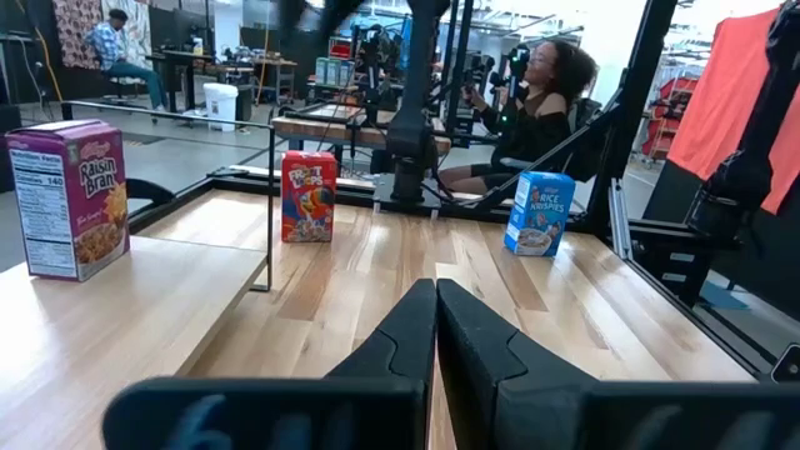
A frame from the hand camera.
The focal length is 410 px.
**how do i move the hand so it points straight at the Raisin Bran box at (65, 154), left/right and up/down**
Left: 27.1 centimetres, up: 0.4 centimetres.

**Distance the end effector must still advance to draw level with the Raisin Bran box at (65, 154)?**
Approximately 21.2 centimetres.

